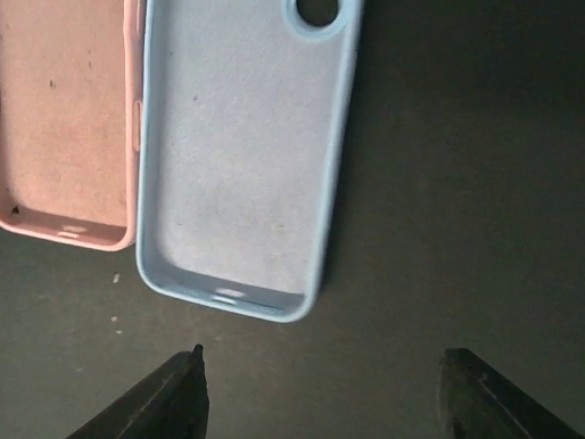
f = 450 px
- what depth is the spot at pixel (44, 235) at
- 0.202 m
- Could you figure out which of the spot at pixel (159, 150) and the spot at pixel (522, 216) is farther away?
- the spot at pixel (159, 150)
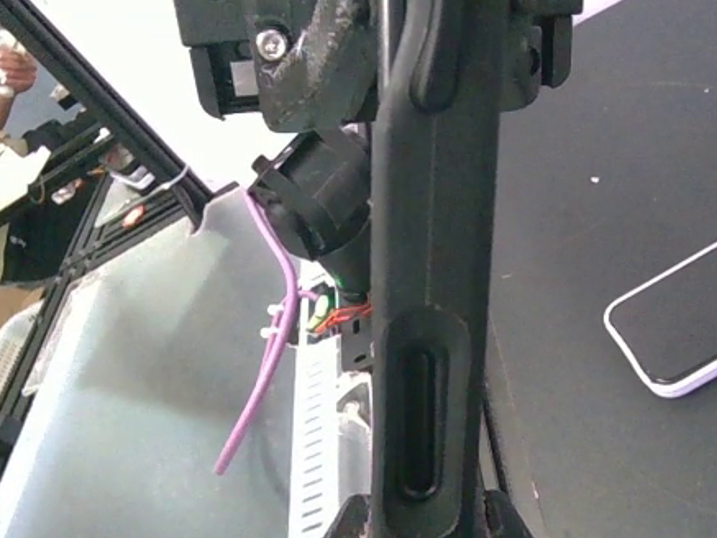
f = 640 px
- what depth is the spot at pixel (573, 350) at
- 0.402 m
- Could you figure out which of the spot at pixel (663, 115) and the spot at pixel (320, 519) is farther away?
- the spot at pixel (663, 115)
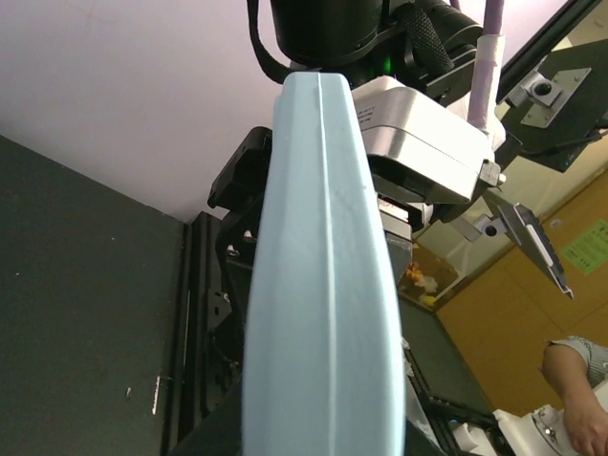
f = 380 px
- what depth is the spot at pixel (504, 361) at
- 3.120 m
- Could you figure out which of the spot at pixel (488, 353) and the spot at pixel (158, 383) is farther away?
- the spot at pixel (488, 353)
